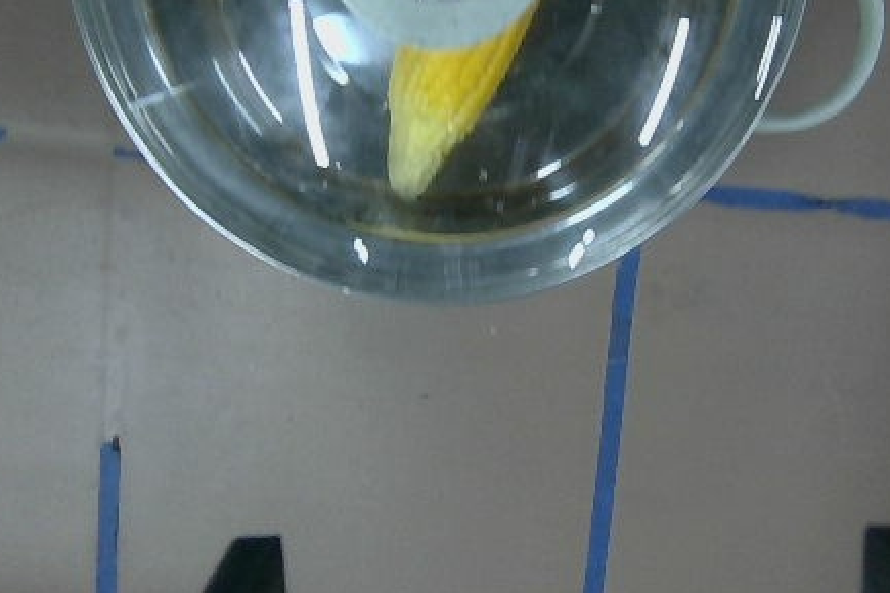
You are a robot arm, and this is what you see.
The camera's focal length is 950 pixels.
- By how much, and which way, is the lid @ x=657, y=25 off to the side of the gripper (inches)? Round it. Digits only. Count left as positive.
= -2
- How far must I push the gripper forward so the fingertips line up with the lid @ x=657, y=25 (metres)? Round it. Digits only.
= 0.24
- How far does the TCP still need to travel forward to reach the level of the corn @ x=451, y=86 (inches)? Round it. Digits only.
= 8
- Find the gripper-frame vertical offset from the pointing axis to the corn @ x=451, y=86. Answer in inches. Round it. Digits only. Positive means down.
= -3
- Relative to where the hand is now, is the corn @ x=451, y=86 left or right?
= left
